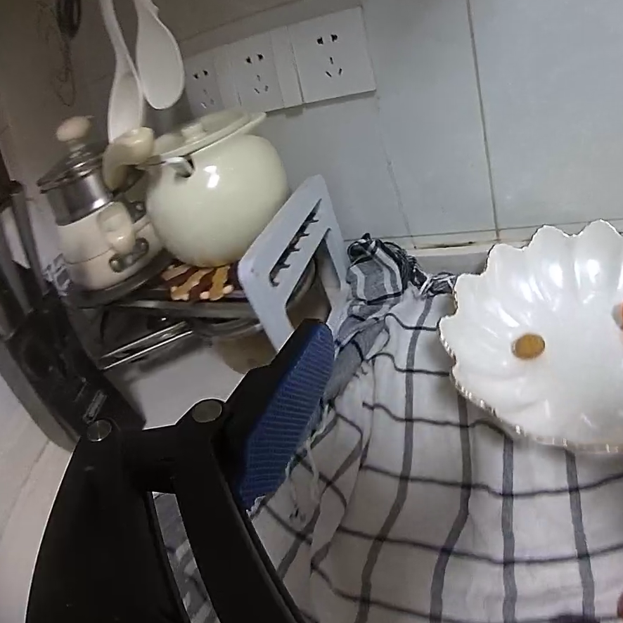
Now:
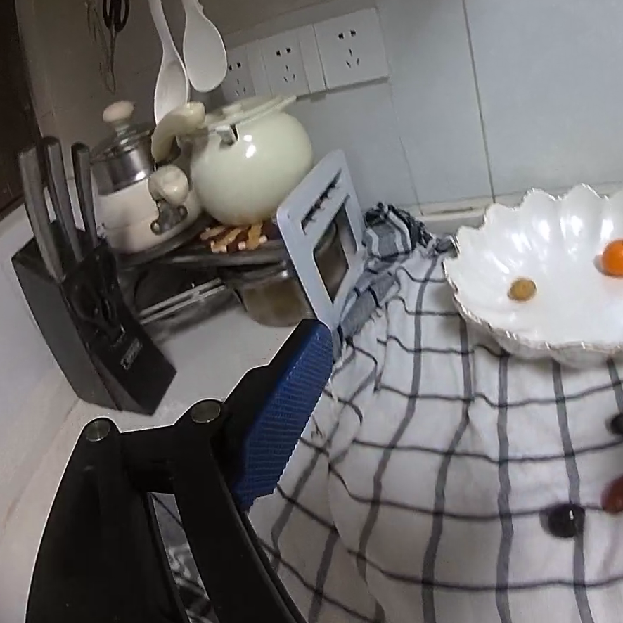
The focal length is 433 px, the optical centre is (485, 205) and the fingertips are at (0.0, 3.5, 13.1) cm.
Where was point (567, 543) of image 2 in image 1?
out of view
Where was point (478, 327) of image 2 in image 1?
[479, 409]
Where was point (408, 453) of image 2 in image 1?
[400, 550]
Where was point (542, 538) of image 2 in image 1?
out of view
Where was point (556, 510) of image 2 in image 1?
out of view
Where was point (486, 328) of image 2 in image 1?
[488, 412]
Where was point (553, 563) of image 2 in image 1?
out of view
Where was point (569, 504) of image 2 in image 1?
[583, 617]
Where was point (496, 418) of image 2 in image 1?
[500, 510]
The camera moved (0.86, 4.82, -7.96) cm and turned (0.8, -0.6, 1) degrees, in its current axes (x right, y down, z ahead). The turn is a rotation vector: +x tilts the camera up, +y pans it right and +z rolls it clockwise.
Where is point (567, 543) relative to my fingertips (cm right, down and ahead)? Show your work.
Match in image 1: out of view, so can't triangulate
Depth ≈ 22.9 cm
Right of the camera ≈ 5.7 cm
Down from the camera ≈ 23.4 cm
From the fingertips = (right, down, depth) - fingertips = (5.7, 23.4, 22.9) - (0.0, 3.5, 13.1) = (5.7, 19.9, 9.8) cm
Is that point where the fingertips would close? no
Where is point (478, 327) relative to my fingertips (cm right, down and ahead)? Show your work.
Match in image 1: (479, 409)
Lens distortion: too large to triangulate
Depth ≈ 37.4 cm
Right of the camera ≈ -0.6 cm
Down from the camera ≈ 10.8 cm
From the fingertips = (right, down, depth) - fingertips = (-0.6, 10.8, 37.4) - (0.0, 3.5, 13.1) = (-0.6, 7.3, 24.3) cm
Is that point where the fingertips would close? no
